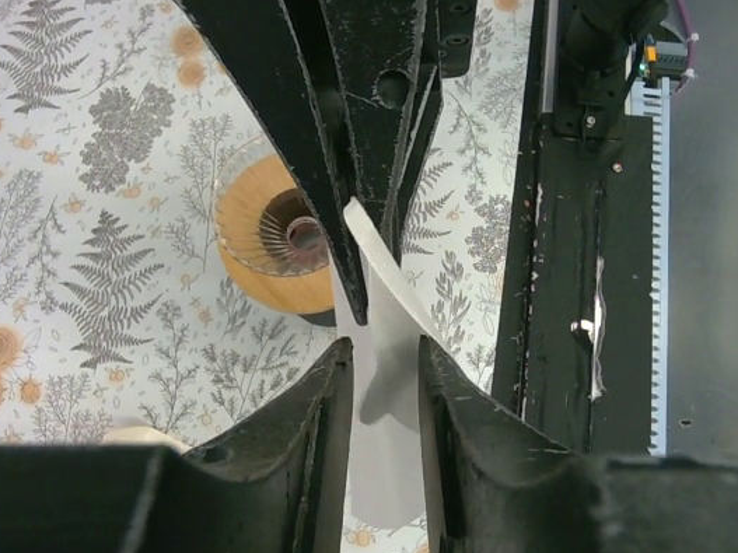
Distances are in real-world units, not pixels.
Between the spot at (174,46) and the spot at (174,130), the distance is 10.1 cm.
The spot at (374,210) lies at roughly 14.3 cm from the camera.
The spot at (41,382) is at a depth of 51.8 cm.
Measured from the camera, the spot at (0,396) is 51.7 cm away.
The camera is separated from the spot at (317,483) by 9.3 cm.
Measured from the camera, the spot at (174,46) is 59.8 cm away.
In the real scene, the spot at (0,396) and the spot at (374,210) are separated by 52.4 cm, point to point.
